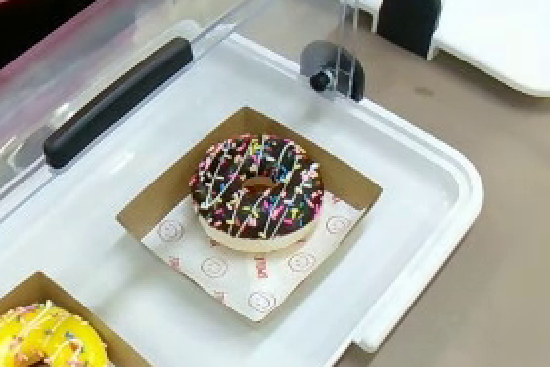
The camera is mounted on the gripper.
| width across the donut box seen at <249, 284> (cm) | 13.3 |
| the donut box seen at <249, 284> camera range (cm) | 48.4 |
